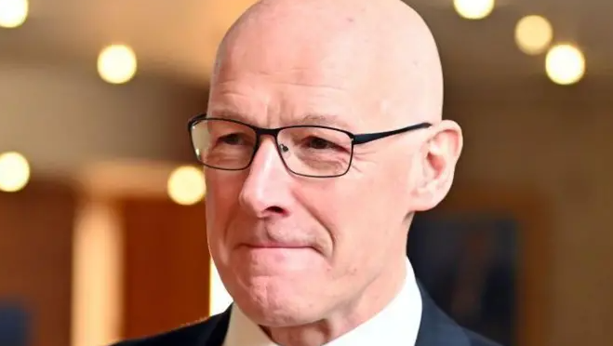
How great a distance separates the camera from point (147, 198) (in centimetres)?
419

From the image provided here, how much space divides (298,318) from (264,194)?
0.40ft

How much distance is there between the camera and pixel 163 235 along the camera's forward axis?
13.7 ft

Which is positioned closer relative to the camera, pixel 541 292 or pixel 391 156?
pixel 391 156

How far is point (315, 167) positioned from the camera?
1724 millimetres

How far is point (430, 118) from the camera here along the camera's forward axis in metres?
1.85

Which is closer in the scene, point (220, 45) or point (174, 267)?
point (220, 45)

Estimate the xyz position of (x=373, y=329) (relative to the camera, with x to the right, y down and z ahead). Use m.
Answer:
(0.06, 0.14, 1.88)

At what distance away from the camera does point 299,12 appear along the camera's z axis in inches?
69.4

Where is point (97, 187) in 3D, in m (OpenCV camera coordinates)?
(-0.43, 0.03, 4.17)

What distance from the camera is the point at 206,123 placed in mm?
1827

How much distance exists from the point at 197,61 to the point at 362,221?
234 centimetres

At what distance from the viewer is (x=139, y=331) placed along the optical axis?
415 cm

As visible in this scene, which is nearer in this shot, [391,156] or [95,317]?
[391,156]

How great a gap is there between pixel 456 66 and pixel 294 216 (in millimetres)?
2524

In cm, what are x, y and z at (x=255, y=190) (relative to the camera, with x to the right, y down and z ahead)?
(-4, 1, 167)

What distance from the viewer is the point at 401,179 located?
5.96 feet

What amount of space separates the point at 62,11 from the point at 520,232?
3.60ft

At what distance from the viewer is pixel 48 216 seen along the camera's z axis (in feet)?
13.6

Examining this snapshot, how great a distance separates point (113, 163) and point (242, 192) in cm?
252

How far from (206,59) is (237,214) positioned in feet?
7.63
